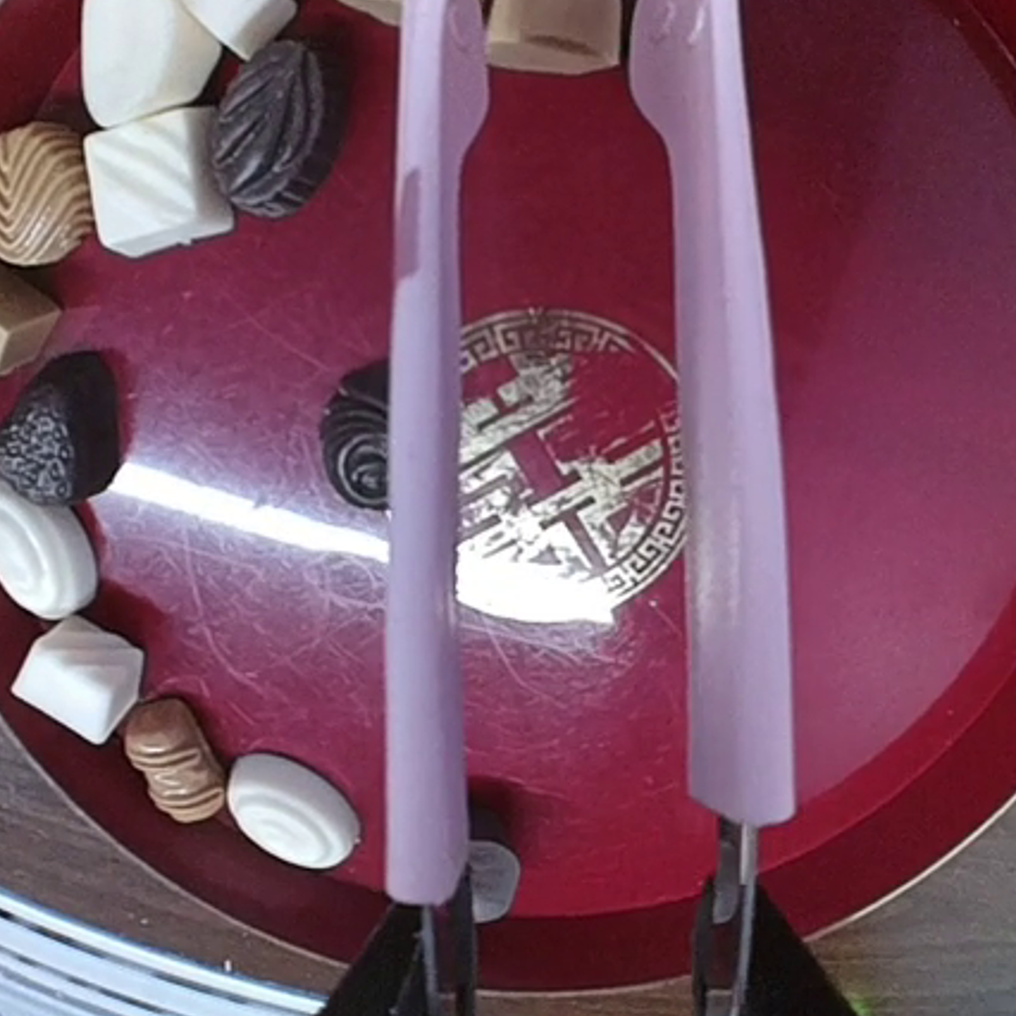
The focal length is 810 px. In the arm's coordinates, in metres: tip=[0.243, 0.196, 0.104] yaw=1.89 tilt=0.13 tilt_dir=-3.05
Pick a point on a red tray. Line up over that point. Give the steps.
Red tray: pixel (979, 263)
Spot straight below the gripper: (568, 587)
Error right in the picture ≈ 0.094 m
Error up in the picture ≈ 0.073 m
Picture right, in the arm's axes = (cos(yaw), sin(yaw)) = (cos(1.89), sin(1.89)) = (-0.314, 0.949)
Picture up, in the arm's axes = (-sin(yaw), cos(yaw)) = (-0.949, -0.314)
Move = error right × picture right + error up × picture up = 0.094 × (-0.314, 0.949) + 0.073 × (-0.949, -0.314) = (-0.099, 0.066) m
Goal = tip + move = (0.243, 0.196) + (-0.099, 0.066) = (0.144, 0.262) m
Length of the move = √((-0.099)² + 0.066²) = 0.119 m
Already lined up (within 0.02 m)? 0.119 ≥ 0.02, so no
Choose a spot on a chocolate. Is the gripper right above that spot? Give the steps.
Chocolate: pixel (280, 125)
Spot straight below the gripper: (568, 587)
Error right in the picture ≈ -0.050 m
Error up in the picture ≈ 0.101 m
Picture right, in the arm's axes = (cos(yaw), sin(yaw)) = (cos(1.89), sin(1.89)) = (-0.314, 0.949)
Picture up, in the arm's axes = (-sin(yaw), cos(yaw)) = (-0.949, -0.314)
Move = error right × picture right + error up × picture up = -0.050 × (-0.314, 0.949) + 0.101 × (-0.949, -0.314) = (-0.080, -0.079) m
Goal = tip + move = (0.243, 0.196) + (-0.080, -0.079) = (0.163, 0.117) m
Length of the move = √((-0.080)² + (-0.079)²) = 0.112 m
Lined up (within 0.02 m)? 0.112 ≥ 0.02, so no
